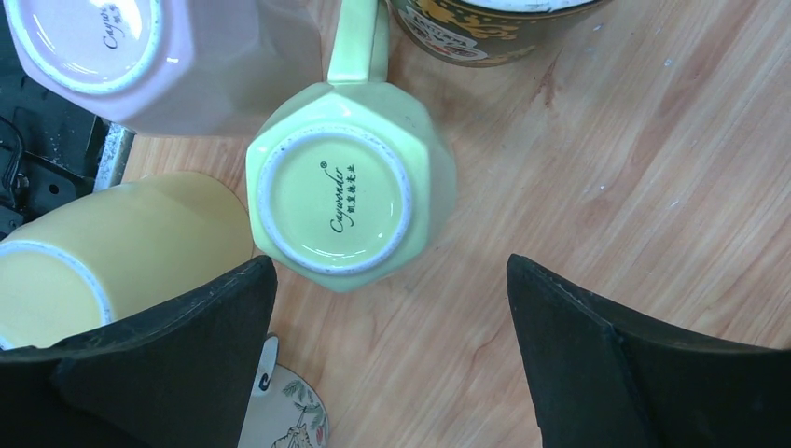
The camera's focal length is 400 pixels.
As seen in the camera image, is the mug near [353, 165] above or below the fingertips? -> above
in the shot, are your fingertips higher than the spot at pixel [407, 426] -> yes
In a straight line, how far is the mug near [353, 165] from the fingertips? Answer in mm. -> 51
